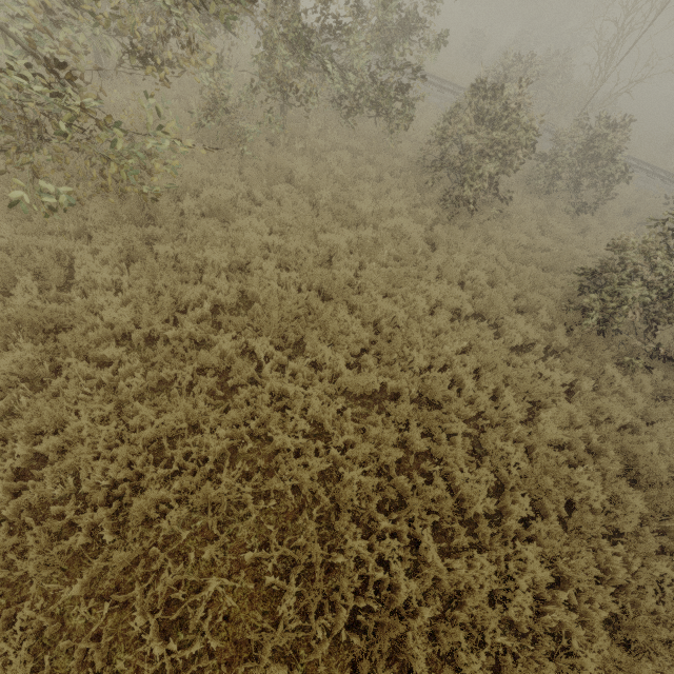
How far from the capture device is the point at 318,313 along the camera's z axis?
23.4ft

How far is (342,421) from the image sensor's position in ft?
19.5

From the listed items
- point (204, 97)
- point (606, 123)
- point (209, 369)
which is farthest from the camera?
point (606, 123)

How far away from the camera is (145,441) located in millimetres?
5070

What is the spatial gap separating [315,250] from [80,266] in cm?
490

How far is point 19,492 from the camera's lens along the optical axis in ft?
14.6

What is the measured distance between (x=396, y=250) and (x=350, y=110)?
15.3 feet

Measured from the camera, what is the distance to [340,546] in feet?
16.5

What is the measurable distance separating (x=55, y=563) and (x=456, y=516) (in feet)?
17.9

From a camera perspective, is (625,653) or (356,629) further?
(625,653)

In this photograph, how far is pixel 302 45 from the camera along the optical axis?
720 centimetres

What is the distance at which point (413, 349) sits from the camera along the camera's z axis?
7.68m

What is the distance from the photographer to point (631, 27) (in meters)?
13.4

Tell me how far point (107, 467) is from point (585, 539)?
26.2 feet

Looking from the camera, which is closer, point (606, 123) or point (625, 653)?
point (625, 653)

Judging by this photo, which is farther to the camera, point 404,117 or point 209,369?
point 404,117

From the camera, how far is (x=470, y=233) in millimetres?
11008

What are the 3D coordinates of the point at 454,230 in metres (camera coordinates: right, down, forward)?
(3.62, -3.30, 10.40)

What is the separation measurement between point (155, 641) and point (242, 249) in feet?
22.3

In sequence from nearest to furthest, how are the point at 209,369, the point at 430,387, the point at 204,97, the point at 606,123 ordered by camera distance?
the point at 209,369
the point at 430,387
the point at 204,97
the point at 606,123

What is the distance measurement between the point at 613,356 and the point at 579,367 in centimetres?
227

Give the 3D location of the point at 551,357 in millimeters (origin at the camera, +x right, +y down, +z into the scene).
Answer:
(5276, 506, 8297)

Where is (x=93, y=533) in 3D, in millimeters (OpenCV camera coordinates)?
(-3128, 2520, 4324)
